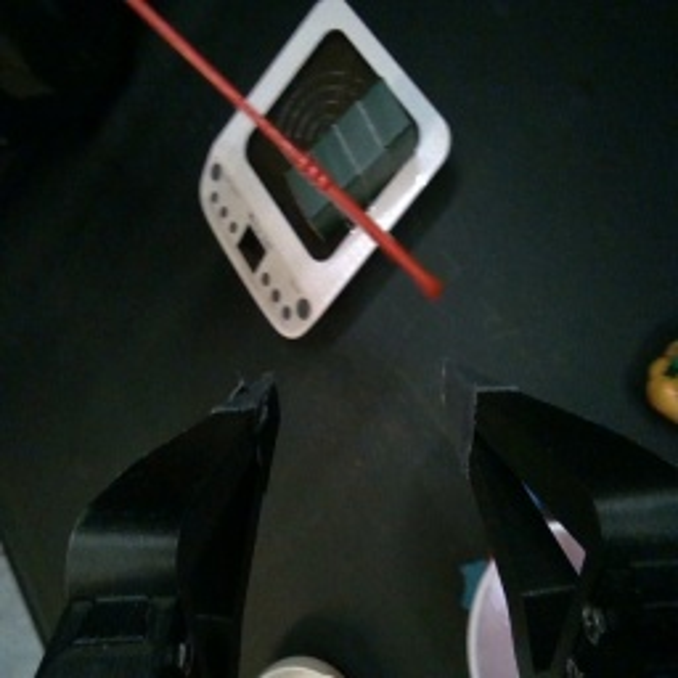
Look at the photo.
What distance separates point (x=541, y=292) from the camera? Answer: It's roughly 0.311 m from the lens.
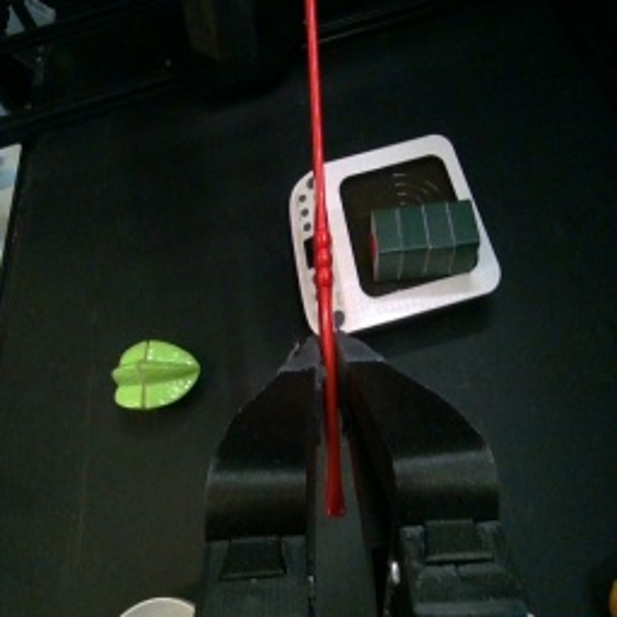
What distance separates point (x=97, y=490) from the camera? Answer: It's roughly 0.328 m from the lens.
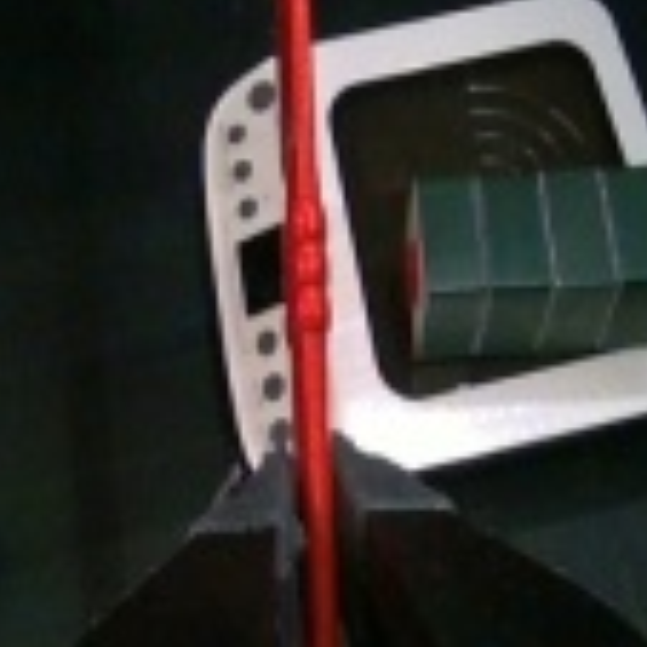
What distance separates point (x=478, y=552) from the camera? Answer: It's roughly 0.102 m from the lens.
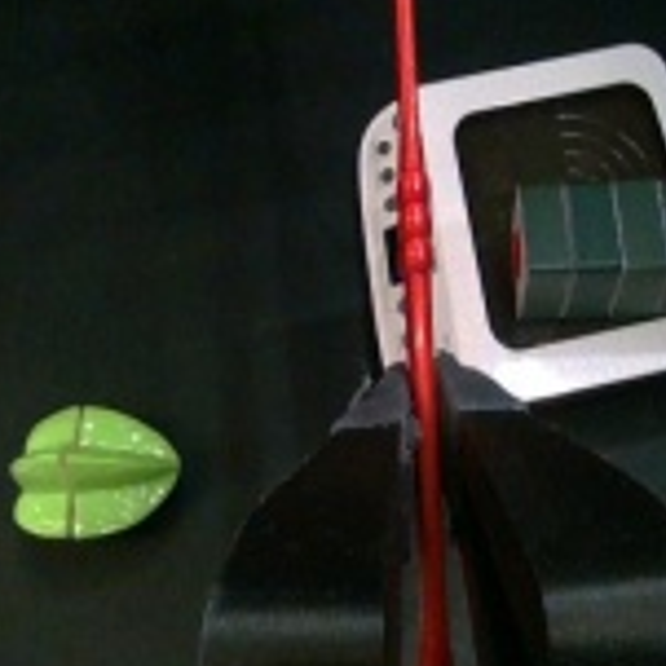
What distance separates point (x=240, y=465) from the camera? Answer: It's roughly 0.356 m from the lens.
